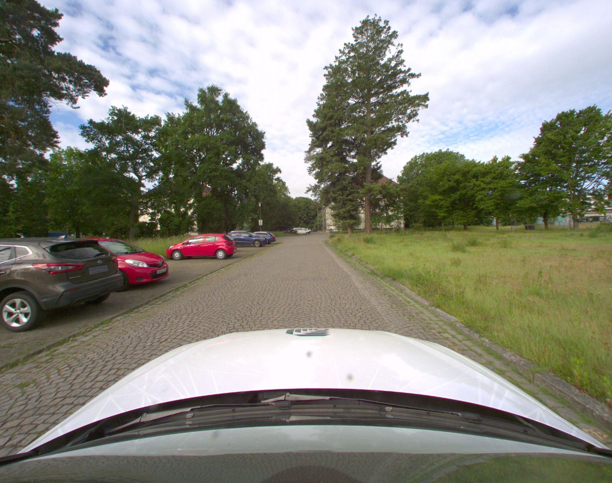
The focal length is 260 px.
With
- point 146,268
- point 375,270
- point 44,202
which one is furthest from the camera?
point 44,202

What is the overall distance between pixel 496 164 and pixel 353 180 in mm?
19036

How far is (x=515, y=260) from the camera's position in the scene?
9.88 meters

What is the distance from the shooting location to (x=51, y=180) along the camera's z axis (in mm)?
45120

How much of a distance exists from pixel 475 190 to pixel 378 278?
113ft

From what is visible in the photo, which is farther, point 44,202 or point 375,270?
point 44,202

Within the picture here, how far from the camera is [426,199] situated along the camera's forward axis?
47481mm

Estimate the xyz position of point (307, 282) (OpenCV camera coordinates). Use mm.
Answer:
(25, 1094, 7306)

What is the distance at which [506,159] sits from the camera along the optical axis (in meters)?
34.1

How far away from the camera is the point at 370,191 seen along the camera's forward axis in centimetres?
3376

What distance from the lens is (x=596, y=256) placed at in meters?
9.31

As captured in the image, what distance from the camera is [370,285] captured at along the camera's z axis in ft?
22.3

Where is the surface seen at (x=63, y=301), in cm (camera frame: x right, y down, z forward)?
(-428, 104, 466)

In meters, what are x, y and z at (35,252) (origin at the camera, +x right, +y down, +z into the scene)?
(-4.74, 0.19, 4.59)

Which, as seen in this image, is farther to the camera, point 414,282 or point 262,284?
point 262,284

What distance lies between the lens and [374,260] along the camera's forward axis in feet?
34.0

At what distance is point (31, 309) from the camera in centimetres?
454

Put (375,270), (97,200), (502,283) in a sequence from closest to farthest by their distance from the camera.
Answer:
1. (502,283)
2. (375,270)
3. (97,200)

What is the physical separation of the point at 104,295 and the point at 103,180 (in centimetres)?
3164

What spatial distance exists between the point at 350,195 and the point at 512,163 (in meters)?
20.5

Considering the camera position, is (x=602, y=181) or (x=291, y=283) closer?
(x=291, y=283)

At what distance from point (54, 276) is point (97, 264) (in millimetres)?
763

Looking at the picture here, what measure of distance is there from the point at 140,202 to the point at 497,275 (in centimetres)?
3930
